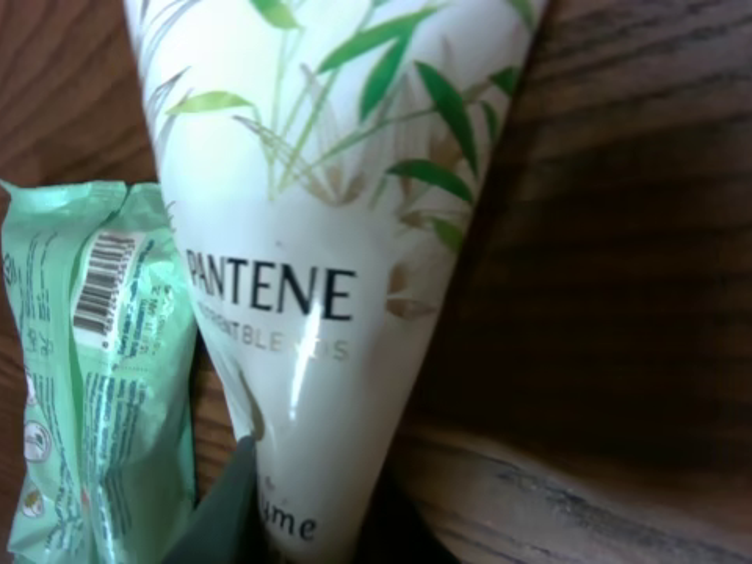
(1) hand lined up w/ the teal packet near (x=90, y=260) to within 30 mm?
Solution: no
